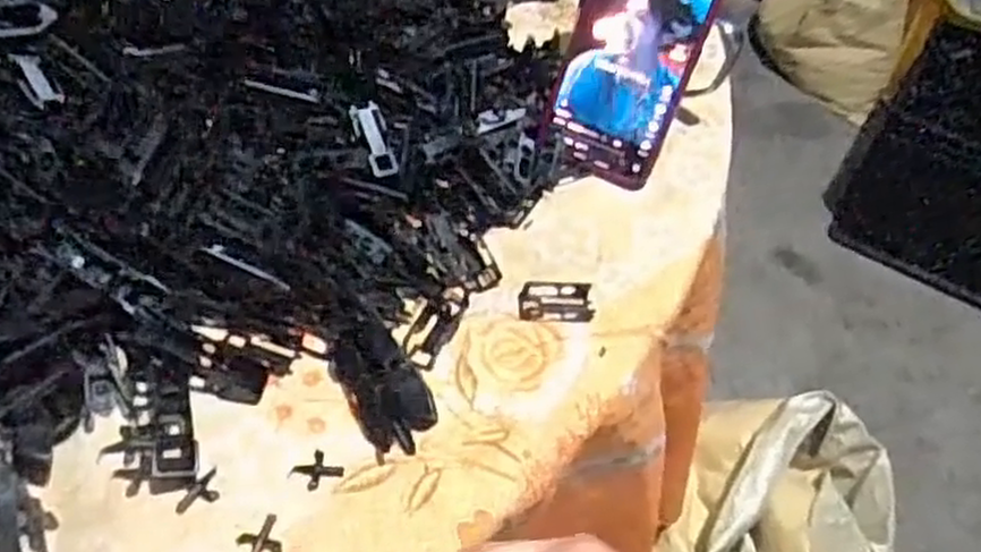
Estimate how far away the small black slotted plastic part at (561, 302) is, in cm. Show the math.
Opposite edges: (517, 301), (591, 302)
Actual size ≈ 4.1 cm
Apparent size = √((591 − 517)² + (302 − 301)²) = 74 px
Focal length ≈ 850 px
Depth = focal length × actual size / apparent size = 850 × 4.1 / 74 = 47.1 cm
